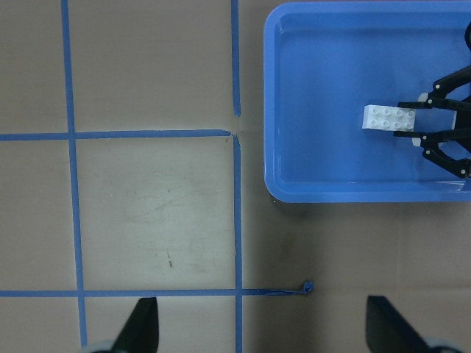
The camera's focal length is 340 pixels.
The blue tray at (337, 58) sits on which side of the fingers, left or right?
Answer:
right
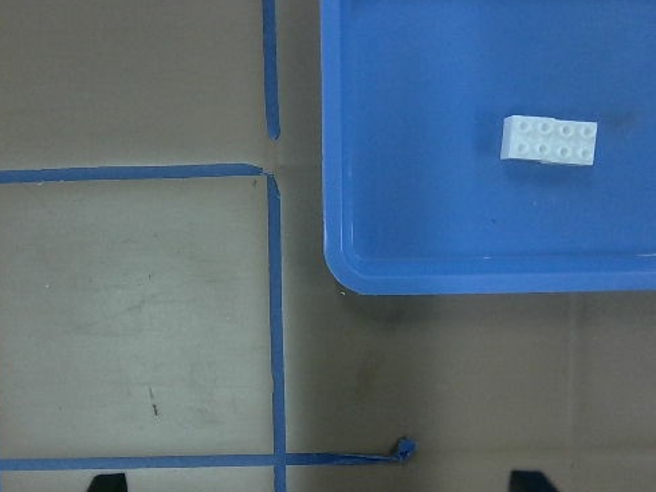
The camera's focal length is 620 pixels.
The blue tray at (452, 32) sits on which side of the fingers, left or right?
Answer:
right
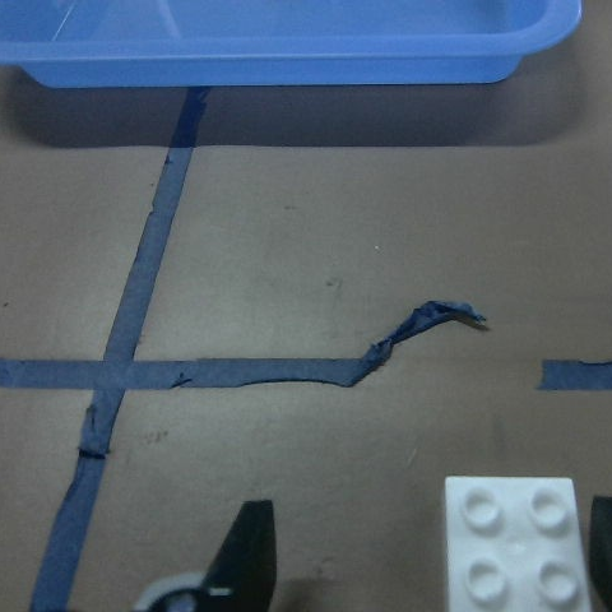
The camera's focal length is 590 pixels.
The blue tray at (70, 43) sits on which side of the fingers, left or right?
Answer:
left
